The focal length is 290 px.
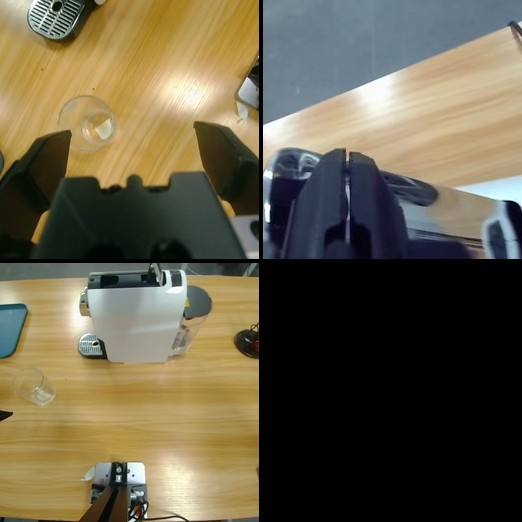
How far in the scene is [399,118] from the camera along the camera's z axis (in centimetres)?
52.7

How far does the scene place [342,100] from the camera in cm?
60.5

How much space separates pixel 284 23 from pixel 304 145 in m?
2.11

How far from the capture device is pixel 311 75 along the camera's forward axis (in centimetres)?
191.8

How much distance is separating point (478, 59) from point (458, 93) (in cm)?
6.3

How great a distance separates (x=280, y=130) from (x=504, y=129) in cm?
45.1

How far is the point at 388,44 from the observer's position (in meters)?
1.74

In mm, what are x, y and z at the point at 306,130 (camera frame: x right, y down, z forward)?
(-182, 1, 609)

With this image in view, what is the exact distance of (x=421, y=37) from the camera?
1.66m

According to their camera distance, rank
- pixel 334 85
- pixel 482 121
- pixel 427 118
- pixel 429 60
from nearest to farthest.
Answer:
1. pixel 482 121
2. pixel 427 118
3. pixel 429 60
4. pixel 334 85

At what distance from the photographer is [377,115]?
551 millimetres

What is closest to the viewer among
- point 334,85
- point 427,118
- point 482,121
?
point 482,121

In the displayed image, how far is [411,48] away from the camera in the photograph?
165.1cm

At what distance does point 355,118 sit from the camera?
0.57 metres

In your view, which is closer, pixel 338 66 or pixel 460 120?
pixel 460 120

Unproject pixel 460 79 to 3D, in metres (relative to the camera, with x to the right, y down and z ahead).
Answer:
(0.106, -0.078, 0.516)

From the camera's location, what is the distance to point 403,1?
1855 mm

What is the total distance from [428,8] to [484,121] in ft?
4.65

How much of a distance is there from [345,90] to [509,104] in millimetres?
1342

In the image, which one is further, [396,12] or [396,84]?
[396,12]

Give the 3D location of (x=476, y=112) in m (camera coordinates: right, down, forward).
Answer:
(0.122, -0.024, 0.476)

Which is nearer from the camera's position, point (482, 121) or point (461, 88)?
point (482, 121)

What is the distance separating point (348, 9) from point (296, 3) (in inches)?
24.53
